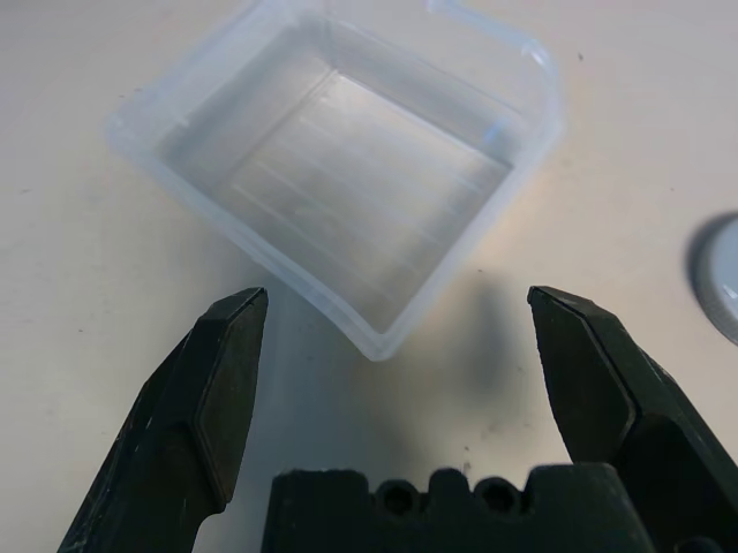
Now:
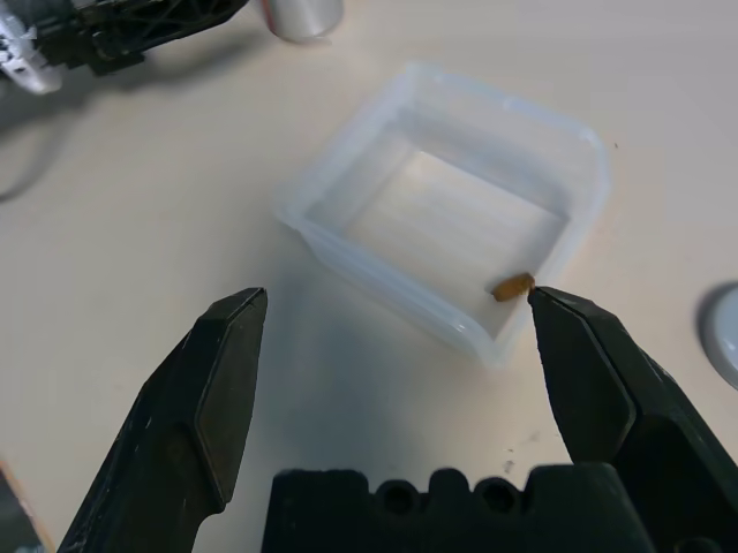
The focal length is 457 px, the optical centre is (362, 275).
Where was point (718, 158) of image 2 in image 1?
[693, 74]
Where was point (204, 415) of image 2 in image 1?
on the gripper
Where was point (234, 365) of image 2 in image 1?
on the gripper
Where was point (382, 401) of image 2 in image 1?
[307, 397]
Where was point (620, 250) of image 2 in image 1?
[586, 190]
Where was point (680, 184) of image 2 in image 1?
[651, 108]
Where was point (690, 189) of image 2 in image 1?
[662, 113]
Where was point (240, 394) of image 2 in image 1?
on the gripper
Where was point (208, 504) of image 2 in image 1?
on the gripper
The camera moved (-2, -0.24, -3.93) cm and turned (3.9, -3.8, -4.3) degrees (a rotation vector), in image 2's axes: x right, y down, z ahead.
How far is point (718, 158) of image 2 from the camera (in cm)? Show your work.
Same point in image 1: (693, 74)
Lens distortion: small
Corrected for the turn = (693, 74) rotated by (-3.9, 3.8, 4.3) degrees = (746, 127)
Parallax in y = 127 - 158 = -31 px
Pixels from centre = 127 - 275 = -148 px
Depth = (focal length * move down - pixels from centre * move ahead) / parallax = (457 * (-0.24) - (-148) * (-3.93)) / (-31) = (-109.68 - 581.64) / (-31) = -691.32 / (-31) = 22.3 cm
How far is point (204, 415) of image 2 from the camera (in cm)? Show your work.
Same point in image 1: it moves with the camera, so can't triangulate
Depth ~ 7.7 cm
